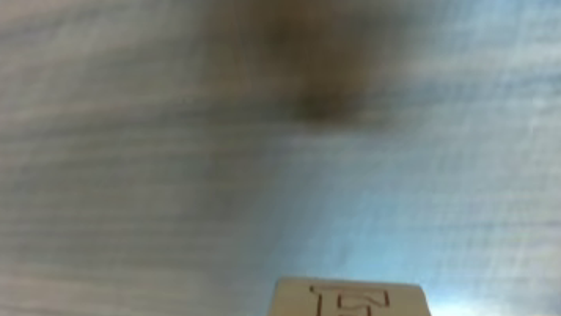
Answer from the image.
<question>Tell me the distance from the camera to the surface at [167, 228]. No need to be exact. Answer in a sentence.</question>
<answer>The surface at [167, 228] appears at a camera distance of 16 cm.</answer>
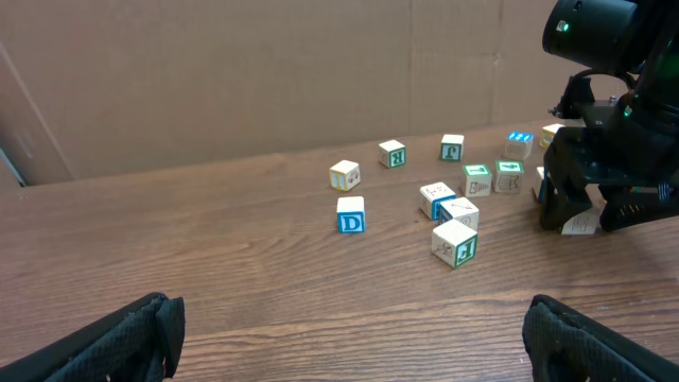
<question>Tell me the distance from the camera to the surface at [238, 284]. No need to be exact. Answer in a sentence.</question>
<answer>The surface at [238, 284] appears at a camera distance of 34 cm.</answer>
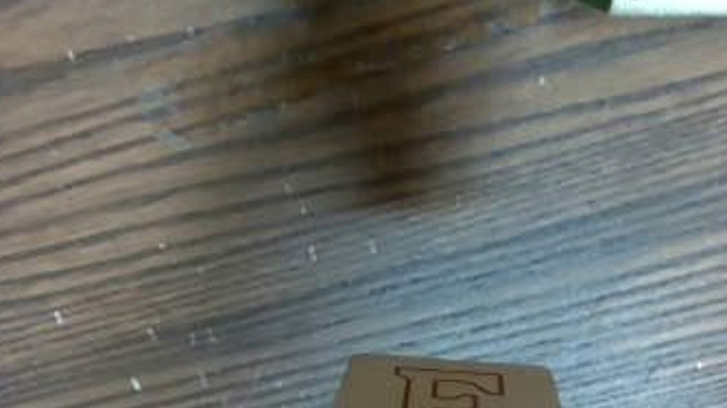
<question>Tell me the distance from the camera to the surface at [431, 300]. No need to be exact. Answer in a sentence.</question>
<answer>The surface at [431, 300] appears at a camera distance of 15 cm.</answer>
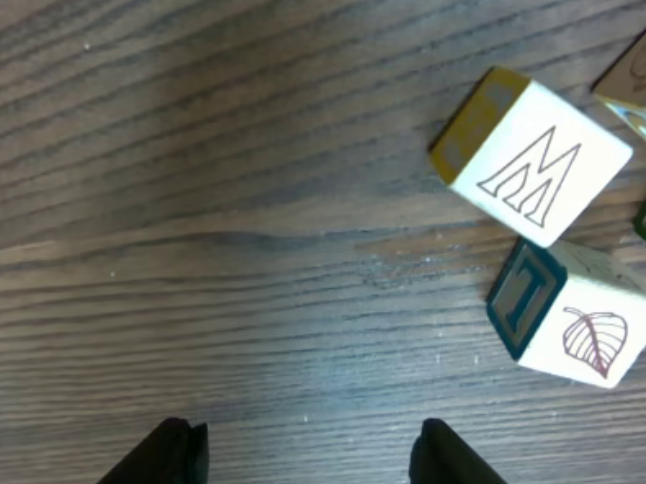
<question>Tell me the distance from the camera to the surface at [74, 273]. No need to be exact. Answer in a sentence.</question>
<answer>The surface at [74, 273] appears at a camera distance of 17 cm.</answer>
